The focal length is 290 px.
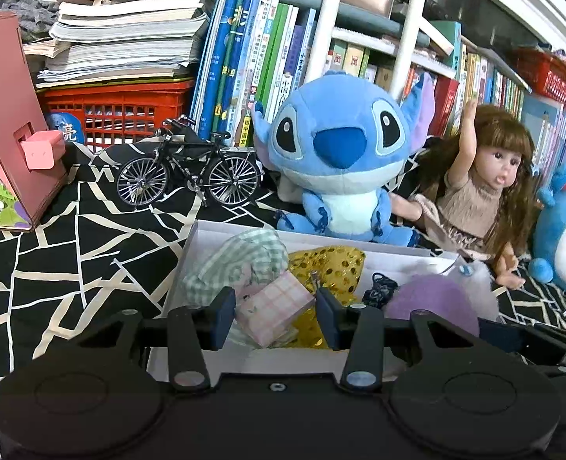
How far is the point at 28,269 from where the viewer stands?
19.3 cm

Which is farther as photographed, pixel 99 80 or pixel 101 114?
pixel 101 114

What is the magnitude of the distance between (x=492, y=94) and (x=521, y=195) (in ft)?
0.73

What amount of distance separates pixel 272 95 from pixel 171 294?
28.0cm

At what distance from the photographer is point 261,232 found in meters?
0.22

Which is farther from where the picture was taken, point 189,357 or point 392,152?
point 392,152

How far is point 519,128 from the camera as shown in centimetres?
27.3

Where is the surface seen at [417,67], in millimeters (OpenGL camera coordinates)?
(201, 239, -353)

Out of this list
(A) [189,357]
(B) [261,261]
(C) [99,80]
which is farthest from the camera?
(C) [99,80]

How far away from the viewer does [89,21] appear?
8.72 inches

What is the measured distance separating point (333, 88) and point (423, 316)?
22.9cm

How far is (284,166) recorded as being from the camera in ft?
0.97

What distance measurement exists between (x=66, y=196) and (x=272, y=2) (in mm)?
353

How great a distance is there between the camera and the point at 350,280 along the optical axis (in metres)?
0.23

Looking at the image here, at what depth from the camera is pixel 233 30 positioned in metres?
0.28

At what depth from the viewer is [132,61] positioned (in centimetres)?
25.6

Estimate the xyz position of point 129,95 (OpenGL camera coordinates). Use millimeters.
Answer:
(-183, 160, -289)

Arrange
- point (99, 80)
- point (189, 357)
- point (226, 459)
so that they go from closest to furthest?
1. point (226, 459)
2. point (189, 357)
3. point (99, 80)

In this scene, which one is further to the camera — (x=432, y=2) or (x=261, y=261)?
(x=432, y=2)

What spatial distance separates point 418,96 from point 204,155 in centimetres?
26.3

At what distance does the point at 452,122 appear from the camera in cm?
37.7

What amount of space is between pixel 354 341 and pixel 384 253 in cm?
23.5

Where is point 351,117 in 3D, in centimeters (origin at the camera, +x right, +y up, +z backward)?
(6.1, 9.9, -23.9)
